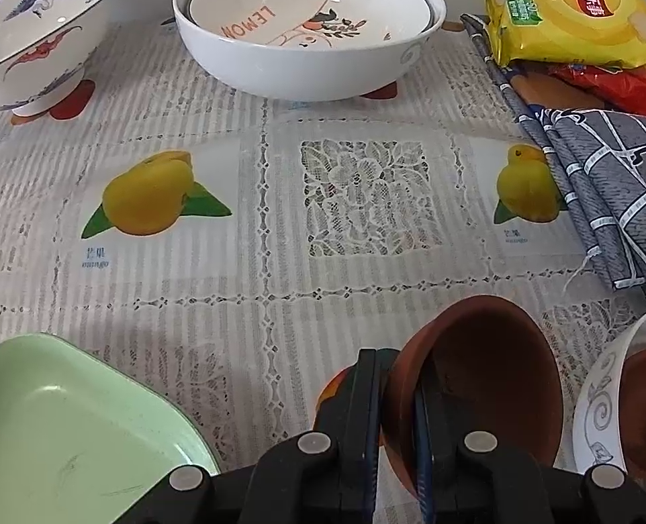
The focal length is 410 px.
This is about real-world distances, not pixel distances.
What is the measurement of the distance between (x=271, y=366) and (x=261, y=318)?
0.080 ft

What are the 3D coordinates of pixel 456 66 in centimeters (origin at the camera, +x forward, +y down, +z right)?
(32.1, -17.3, 11.2)

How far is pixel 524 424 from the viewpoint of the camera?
11.6cm

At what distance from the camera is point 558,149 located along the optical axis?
24.6 centimetres

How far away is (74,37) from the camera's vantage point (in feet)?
0.69

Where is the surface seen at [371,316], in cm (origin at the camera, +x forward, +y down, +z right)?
(20.4, 2.7, 2.4)

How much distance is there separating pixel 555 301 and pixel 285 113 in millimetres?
213

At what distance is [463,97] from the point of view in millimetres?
299

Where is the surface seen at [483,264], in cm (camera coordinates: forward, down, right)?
(22.3, 0.2, 9.1)

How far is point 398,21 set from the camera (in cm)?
28.5

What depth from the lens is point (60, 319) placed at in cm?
18.9

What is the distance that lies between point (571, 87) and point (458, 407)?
1.208 ft

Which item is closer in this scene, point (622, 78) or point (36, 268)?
point (36, 268)

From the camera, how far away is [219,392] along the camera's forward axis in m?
0.18

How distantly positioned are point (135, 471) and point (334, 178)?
0.618 ft

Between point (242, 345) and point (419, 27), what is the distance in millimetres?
243

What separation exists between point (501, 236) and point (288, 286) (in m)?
0.13

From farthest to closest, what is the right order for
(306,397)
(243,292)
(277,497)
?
1. (243,292)
2. (306,397)
3. (277,497)

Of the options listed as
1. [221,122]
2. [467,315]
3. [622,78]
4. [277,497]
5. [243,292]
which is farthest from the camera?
[622,78]

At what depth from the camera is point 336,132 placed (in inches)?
10.05

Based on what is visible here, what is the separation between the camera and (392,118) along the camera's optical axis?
27.6cm

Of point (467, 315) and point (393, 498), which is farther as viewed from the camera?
point (393, 498)

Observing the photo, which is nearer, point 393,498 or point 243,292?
point 393,498
